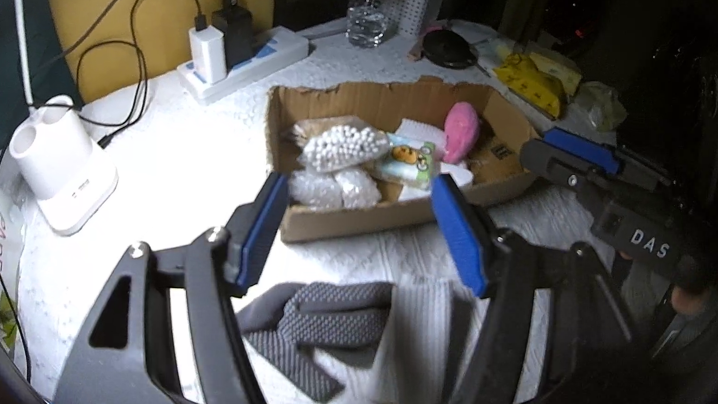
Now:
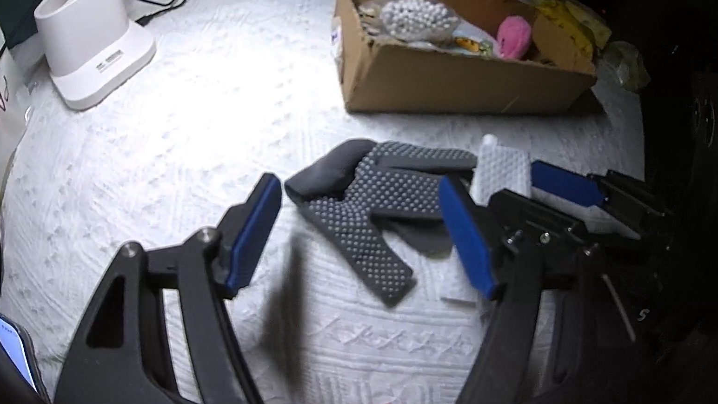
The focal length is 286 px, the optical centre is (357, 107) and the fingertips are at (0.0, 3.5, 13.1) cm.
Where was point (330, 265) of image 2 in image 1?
[271, 375]
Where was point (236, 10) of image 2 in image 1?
[186, 127]
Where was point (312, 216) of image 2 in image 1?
[251, 345]
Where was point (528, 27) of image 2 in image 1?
[475, 120]
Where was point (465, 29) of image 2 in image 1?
[406, 132]
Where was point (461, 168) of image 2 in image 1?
[377, 304]
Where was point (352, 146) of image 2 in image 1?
[278, 292]
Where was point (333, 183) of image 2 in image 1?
[265, 322]
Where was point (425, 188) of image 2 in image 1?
[342, 324]
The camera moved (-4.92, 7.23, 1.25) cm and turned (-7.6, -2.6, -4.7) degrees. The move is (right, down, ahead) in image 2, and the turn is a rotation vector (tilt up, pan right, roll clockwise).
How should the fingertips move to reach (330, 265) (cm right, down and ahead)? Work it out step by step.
In image 1: (271, 375)
Lens distortion: too large to triangulate
Estimated depth ~ 13.2 cm
Right of the camera ~ -1.4 cm
Down from the camera ~ 8.2 cm
From the fingertips = (right, down, depth) - fingertips = (-1.4, 8.2, 13.2) - (0.0, 3.5, 13.1) = (-1.4, 4.7, 0.1) cm
Between the fingers? no
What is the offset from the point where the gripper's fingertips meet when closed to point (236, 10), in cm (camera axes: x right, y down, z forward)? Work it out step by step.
In image 1: (186, 127)
Lens distortion: too large to triangulate
Estimated depth ~ 26.7 cm
Right of the camera ~ -12.7 cm
Down from the camera ~ -10.0 cm
From the fingertips = (right, down, depth) - fingertips = (-12.7, -10.0, 26.7) - (0.0, 3.5, 13.1) = (-12.7, -13.5, 13.6) cm
Between the fingers? no
